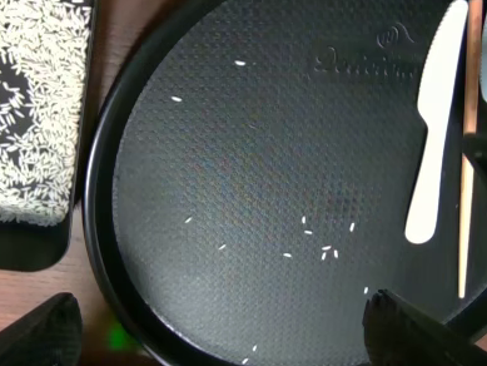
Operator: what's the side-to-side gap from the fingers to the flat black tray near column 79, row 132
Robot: Should be 3.5 inches to the left.
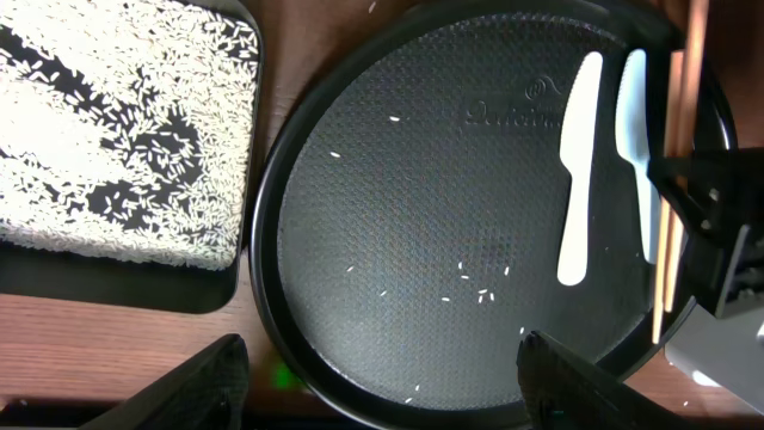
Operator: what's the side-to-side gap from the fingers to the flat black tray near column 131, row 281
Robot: Should be 6.6 inches to the left.
